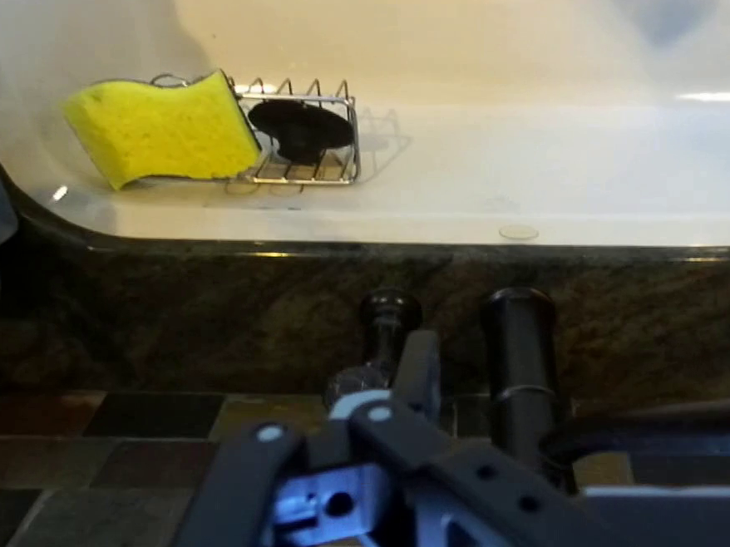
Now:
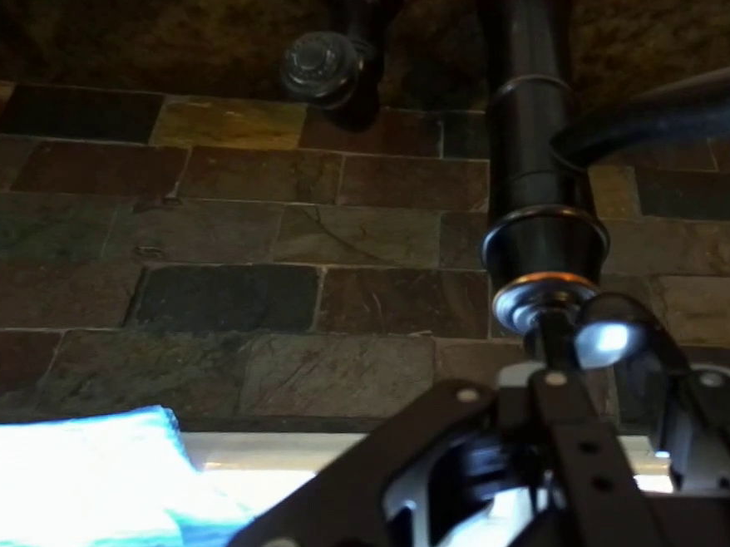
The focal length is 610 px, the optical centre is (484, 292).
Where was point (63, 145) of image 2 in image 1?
[138, 444]
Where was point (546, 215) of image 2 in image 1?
hidden
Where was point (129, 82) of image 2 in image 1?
[198, 386]
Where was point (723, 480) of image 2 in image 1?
on the gripper
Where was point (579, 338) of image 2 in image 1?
moved
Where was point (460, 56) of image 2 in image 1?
[468, 354]
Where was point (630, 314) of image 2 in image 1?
moved
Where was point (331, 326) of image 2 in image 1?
out of view
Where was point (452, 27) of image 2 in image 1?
[461, 334]
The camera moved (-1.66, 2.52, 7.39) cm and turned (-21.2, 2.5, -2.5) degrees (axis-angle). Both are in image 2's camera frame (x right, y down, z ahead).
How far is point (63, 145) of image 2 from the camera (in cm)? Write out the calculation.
Same point in image 1: (138, 444)
Lens distortion: small
Without the rotation = (138, 444) rotated by (21.2, -2.5, 2.5) degrees = (107, 200)
Disparity in y = 200 − 145 = 55 px
Pixels from centre = 200 − 292 = -92 px
Depth = (focal length × move down − pixels from centre × move ahead) ÷ disparity = (610 × 2.52 − (-92) × 7.39) ÷ 55 = (1537.2 − (-679.88)) ÷ 55 = 2217.08 ÷ 55 = 40.3 cm
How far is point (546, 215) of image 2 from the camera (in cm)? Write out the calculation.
Same point in image 1: hidden, so can't triangulate
Depth by eye ≈ 25.4 cm
